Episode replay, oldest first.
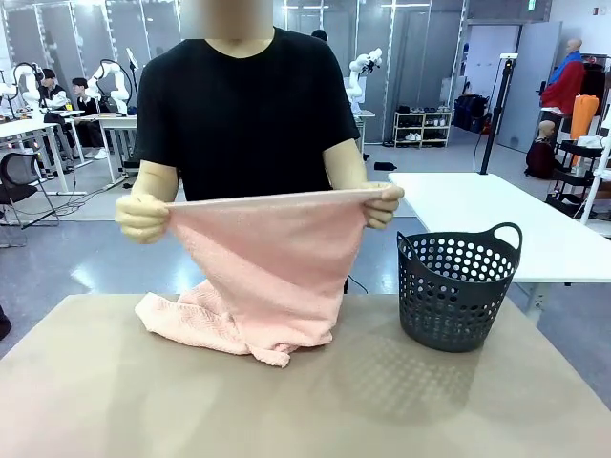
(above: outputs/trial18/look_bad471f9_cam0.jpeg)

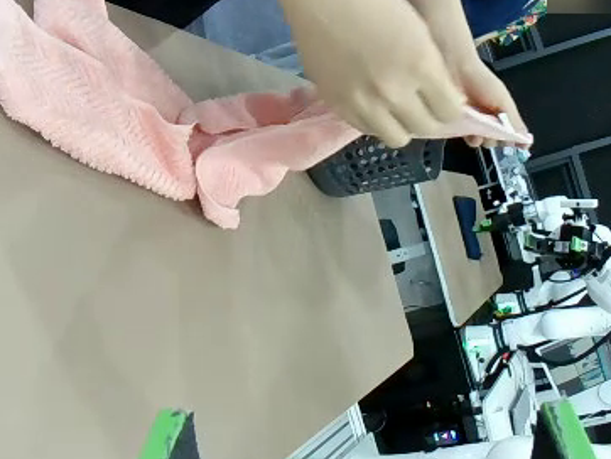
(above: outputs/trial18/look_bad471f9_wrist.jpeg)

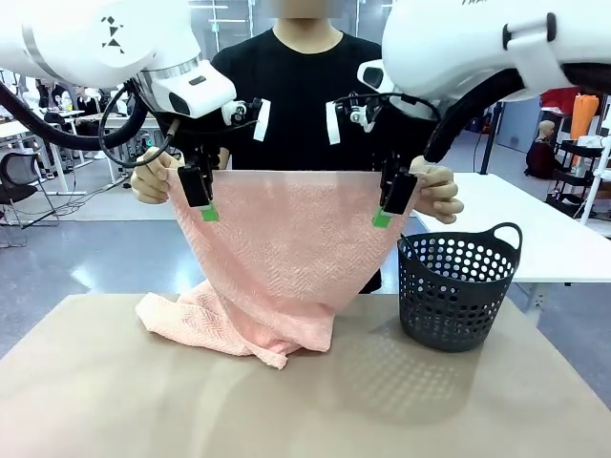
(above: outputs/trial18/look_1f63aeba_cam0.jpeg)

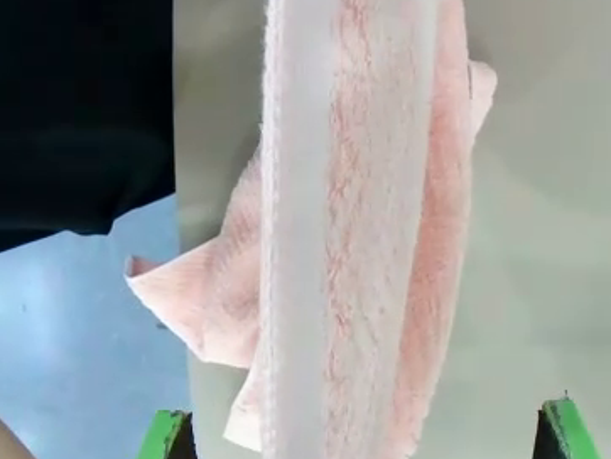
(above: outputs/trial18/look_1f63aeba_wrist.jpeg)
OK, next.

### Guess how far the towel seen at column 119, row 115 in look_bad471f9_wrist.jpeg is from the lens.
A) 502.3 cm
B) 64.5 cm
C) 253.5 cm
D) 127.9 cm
B

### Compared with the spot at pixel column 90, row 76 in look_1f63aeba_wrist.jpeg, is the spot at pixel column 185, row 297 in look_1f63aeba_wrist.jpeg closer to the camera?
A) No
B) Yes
A

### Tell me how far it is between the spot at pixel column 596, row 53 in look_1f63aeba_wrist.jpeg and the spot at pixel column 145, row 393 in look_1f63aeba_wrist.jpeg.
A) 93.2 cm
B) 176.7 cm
B

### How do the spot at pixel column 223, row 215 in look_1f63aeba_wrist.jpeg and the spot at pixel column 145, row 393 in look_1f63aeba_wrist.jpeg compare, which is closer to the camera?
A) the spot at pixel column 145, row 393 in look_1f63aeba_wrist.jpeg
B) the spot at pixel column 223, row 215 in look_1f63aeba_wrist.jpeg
B

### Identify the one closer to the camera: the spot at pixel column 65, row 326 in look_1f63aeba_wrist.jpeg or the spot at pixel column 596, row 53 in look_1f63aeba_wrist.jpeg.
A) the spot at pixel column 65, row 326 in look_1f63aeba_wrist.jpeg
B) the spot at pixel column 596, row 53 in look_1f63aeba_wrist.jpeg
B

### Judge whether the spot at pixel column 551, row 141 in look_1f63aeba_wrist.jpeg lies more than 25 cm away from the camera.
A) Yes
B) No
A

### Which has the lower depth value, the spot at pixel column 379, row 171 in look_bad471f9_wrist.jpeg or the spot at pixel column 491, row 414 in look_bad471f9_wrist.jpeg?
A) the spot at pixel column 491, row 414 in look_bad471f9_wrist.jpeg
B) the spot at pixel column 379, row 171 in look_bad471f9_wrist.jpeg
B

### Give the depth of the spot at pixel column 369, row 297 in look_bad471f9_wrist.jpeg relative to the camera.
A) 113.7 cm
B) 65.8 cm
A

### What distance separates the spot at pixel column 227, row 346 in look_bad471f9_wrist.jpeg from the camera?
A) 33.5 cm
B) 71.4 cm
B

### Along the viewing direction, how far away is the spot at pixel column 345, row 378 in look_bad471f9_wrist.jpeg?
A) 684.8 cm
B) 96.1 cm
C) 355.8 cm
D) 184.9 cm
B

